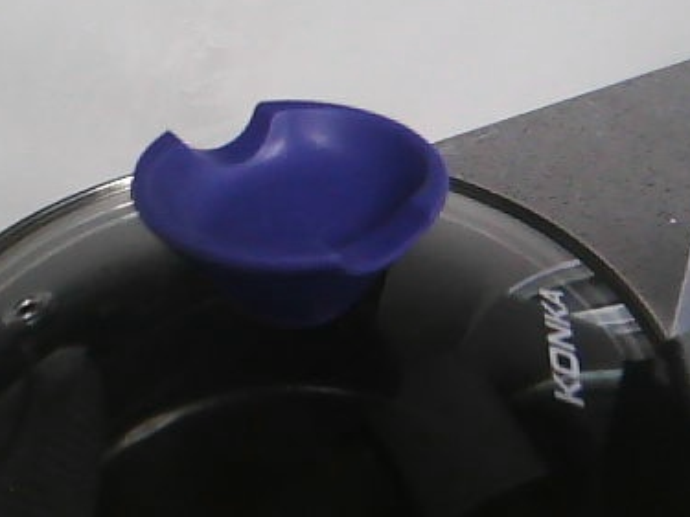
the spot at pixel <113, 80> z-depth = 17 in.
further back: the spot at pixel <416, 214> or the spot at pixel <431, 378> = The spot at pixel <431, 378>.
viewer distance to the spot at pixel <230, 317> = 8 in.
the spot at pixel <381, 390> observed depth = 8 in.
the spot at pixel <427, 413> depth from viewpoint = 7 in.
